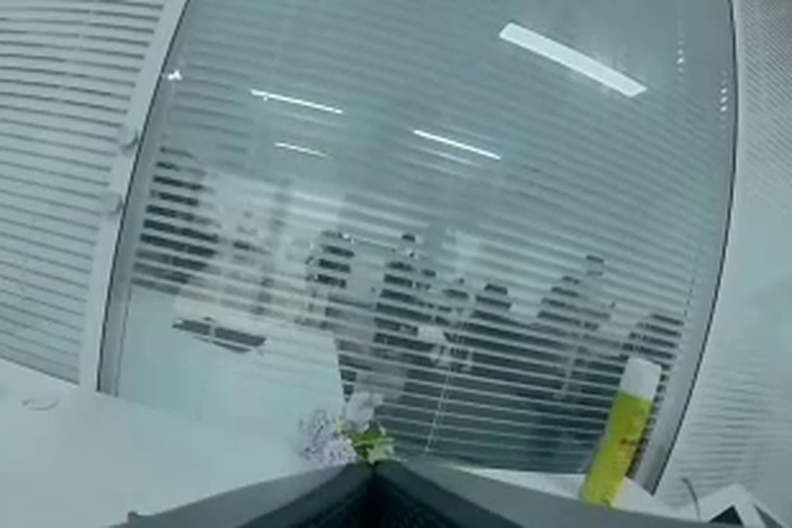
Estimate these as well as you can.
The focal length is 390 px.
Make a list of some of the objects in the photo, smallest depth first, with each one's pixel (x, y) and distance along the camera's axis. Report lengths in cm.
- small potted flower: [354, 434], 46.3 cm
- yellow-green bottle: [636, 390], 49.4 cm

